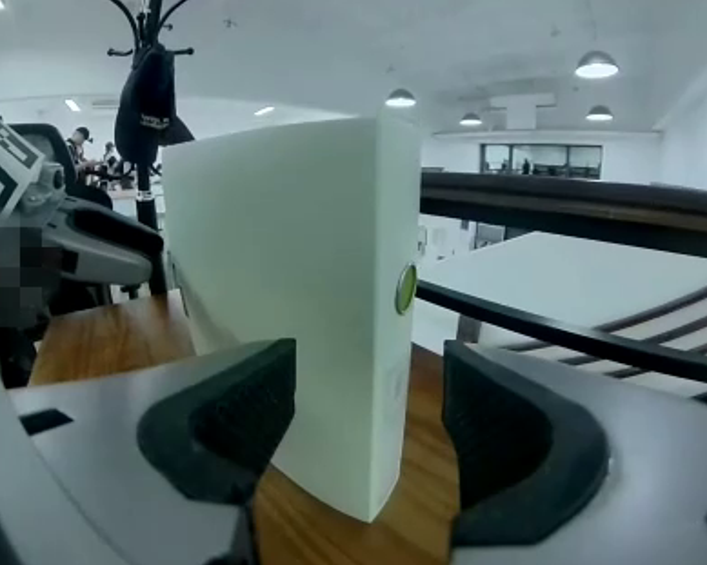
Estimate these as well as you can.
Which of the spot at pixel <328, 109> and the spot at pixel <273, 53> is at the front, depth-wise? The spot at pixel <273, 53>.
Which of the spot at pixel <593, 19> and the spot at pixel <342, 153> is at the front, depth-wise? The spot at pixel <342, 153>.
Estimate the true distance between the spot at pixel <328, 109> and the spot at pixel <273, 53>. 4.8 feet.
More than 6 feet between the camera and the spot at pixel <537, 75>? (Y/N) Y.
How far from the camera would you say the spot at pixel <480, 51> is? 11.4 feet.
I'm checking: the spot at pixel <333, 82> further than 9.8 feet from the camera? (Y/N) Y.
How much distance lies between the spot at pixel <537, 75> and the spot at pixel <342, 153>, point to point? 21.3 feet.
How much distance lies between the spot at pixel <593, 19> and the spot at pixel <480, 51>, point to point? 6.7 feet.
